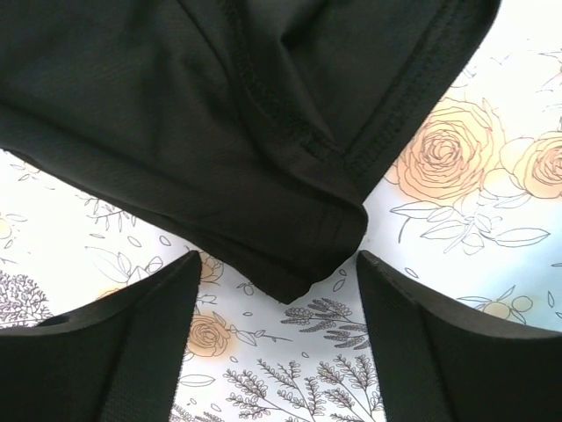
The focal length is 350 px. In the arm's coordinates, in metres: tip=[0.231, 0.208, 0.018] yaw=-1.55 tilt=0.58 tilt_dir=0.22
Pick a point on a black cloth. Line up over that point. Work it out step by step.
Black cloth: at (241, 123)
Where the gripper would land: (278, 259)
Error right in the image ≈ -0.015 m
Error up in the image ≈ 0.056 m
Image right, in the arm's axes = (cos(yaw), sin(yaw)) = (cos(-1.55), sin(-1.55)) = (0.021, -1.000)
Image up, in the arm's axes = (-sin(yaw), cos(yaw)) = (1.000, 0.021)
Move = error right × image right + error up × image up = -0.015 × (0.021, -1.000) + 0.056 × (1.000, 0.021) = (0.056, 0.016) m
Goal = tip + move = (0.231, 0.208) + (0.056, 0.016) = (0.287, 0.224) m
Distance to move = √(0.056² + 0.016²) = 0.058 m
Lined up already (within 0.02 m)? 0.058 ≥ 0.02, so no
